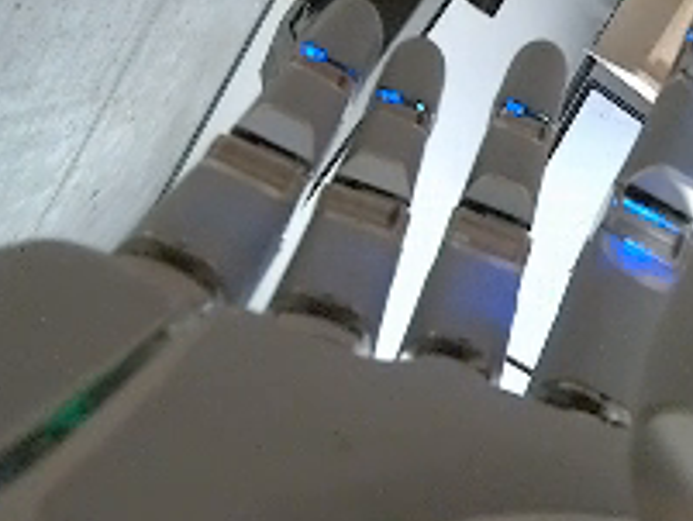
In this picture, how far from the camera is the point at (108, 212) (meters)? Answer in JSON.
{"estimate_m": 2.21}
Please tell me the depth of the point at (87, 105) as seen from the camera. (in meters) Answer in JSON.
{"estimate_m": 1.68}
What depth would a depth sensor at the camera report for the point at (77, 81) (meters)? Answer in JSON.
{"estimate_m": 1.57}
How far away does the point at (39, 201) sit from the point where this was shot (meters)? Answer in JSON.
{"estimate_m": 1.76}
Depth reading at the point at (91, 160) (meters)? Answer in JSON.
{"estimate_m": 1.88}
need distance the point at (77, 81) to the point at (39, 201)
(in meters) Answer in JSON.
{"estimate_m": 0.30}
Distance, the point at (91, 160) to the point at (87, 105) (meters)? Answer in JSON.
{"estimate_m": 0.23}
